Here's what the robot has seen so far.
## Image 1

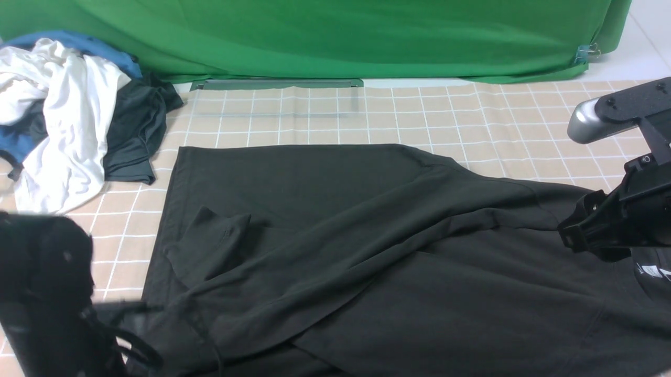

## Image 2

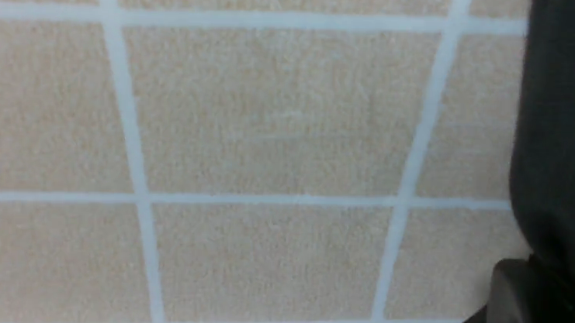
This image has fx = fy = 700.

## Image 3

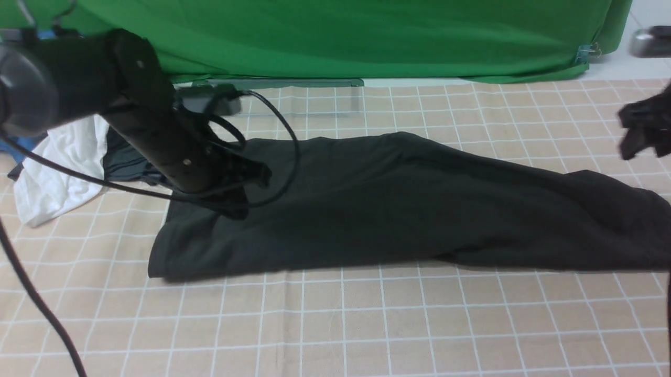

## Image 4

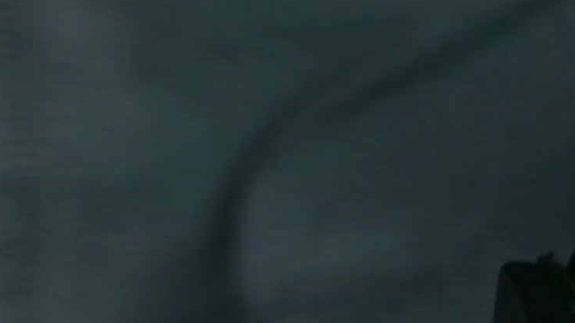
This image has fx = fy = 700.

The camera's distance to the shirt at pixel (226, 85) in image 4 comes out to 15.5 centimetres.
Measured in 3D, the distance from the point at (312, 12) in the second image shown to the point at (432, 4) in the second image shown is 1.6 centimetres.
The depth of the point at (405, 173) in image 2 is 12.0 centimetres.
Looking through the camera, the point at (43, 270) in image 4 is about 15.5 centimetres away.
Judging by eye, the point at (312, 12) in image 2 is 9.5 centimetres from the camera.
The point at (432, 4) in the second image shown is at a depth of 9.5 centimetres.
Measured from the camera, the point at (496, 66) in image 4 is 16.9 centimetres away.
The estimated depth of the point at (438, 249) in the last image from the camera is 17.6 centimetres.
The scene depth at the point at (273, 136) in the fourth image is 16.0 centimetres.
